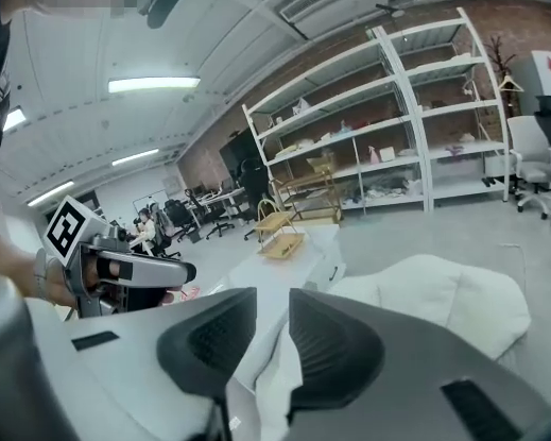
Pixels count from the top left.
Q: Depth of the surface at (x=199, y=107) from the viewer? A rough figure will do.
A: 3.0 m
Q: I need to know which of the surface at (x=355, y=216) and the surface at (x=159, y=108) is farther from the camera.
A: The surface at (x=159, y=108)
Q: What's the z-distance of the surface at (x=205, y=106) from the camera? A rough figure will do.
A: 3.0 m
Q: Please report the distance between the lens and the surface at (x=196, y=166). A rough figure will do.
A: 4.7 m
